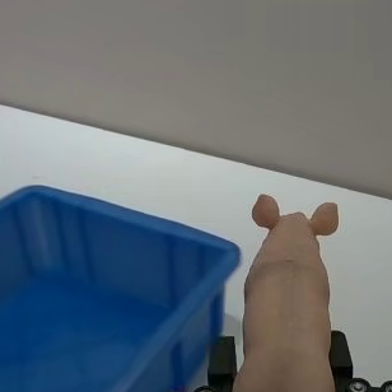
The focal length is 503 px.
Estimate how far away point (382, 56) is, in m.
0.479
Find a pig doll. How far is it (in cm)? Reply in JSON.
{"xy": [287, 313], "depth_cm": 15.6}
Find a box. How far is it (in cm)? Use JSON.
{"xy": [51, 204], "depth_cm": 36.4}
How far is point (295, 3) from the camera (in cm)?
48.2
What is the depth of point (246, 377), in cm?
14.5
